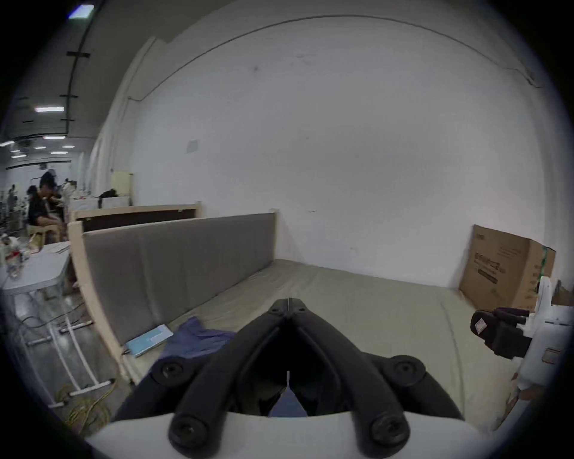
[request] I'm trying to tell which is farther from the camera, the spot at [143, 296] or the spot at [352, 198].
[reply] The spot at [352, 198].
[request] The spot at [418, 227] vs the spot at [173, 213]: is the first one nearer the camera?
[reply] Yes.
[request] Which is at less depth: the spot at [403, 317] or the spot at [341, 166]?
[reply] The spot at [403, 317].
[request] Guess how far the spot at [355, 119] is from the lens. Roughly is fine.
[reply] Around 960 millimeters.
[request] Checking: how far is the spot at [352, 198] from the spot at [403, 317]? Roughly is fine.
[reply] Around 769 millimeters.
